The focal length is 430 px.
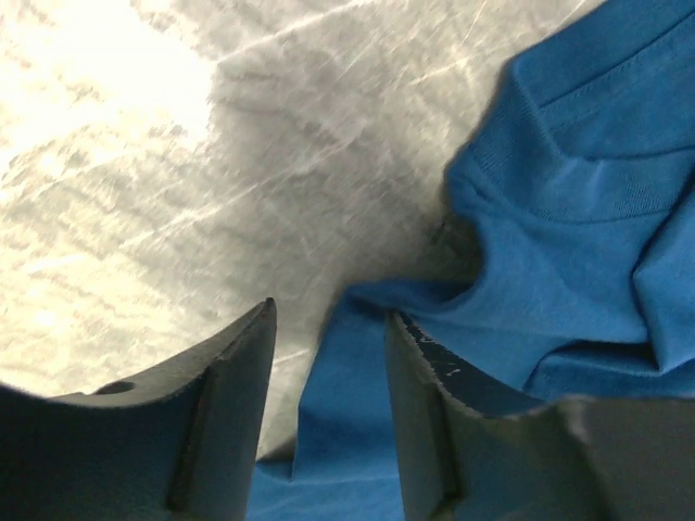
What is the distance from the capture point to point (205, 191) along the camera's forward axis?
13.1 cm

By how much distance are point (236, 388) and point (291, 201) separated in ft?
0.202

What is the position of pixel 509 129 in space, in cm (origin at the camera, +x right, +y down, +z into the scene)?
(4.9, -4.0, 12.5)

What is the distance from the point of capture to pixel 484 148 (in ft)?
0.424

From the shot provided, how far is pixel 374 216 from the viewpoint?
0.142 meters

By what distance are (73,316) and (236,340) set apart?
0.277 ft

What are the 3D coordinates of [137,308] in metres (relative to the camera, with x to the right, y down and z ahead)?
(-0.075, 0.016, 0.153)

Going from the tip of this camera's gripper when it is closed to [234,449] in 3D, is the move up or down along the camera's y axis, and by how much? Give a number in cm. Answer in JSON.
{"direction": "down", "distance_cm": 2.6}

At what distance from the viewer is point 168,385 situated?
77mm

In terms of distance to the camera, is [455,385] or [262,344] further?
[262,344]

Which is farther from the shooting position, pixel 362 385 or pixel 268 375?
pixel 362 385

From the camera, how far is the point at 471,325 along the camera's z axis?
14.5cm

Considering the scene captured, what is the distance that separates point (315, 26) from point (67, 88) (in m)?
0.068

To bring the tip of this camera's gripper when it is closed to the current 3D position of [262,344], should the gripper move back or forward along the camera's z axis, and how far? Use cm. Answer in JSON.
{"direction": "back", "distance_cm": 2.2}

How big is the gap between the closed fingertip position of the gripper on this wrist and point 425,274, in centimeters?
3.8

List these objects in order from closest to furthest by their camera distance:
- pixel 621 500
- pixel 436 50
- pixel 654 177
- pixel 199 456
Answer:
1. pixel 621 500
2. pixel 199 456
3. pixel 436 50
4. pixel 654 177

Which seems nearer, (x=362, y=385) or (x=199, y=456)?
(x=199, y=456)

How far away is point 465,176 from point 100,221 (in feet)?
0.381

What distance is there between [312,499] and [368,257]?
0.483ft

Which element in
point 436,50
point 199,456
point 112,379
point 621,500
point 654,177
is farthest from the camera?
point 112,379

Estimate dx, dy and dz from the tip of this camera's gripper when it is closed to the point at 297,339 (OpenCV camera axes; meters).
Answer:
(-0.013, 0.012, 0.018)

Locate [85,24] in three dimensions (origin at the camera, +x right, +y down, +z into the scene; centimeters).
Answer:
(-6.5, -6.0, 10.5)

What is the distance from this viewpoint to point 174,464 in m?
0.066

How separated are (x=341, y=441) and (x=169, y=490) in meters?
0.121

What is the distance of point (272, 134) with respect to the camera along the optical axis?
4.88 inches

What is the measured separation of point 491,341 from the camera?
0.543 ft

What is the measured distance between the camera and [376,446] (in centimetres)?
18.2
